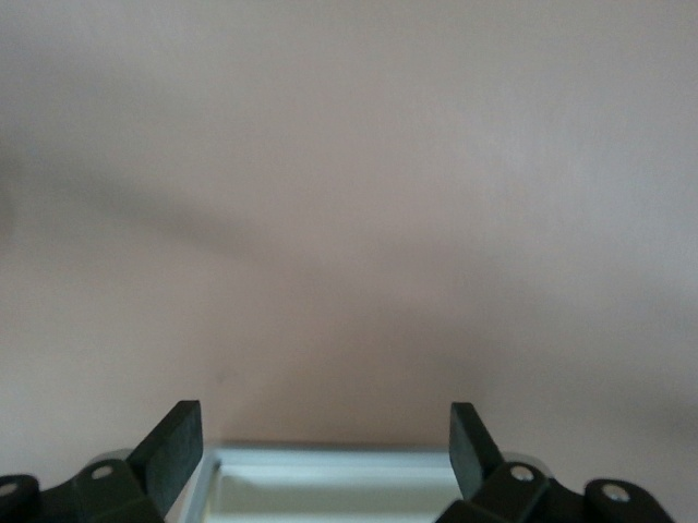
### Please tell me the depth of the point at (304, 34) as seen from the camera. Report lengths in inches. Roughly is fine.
12in

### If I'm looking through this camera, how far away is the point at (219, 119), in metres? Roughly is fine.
0.33m

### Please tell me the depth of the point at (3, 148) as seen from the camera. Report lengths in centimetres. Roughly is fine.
32cm

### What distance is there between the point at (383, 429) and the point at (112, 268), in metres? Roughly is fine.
0.30m

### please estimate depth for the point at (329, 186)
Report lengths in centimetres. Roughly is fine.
35cm

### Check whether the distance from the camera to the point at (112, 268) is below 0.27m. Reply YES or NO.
NO

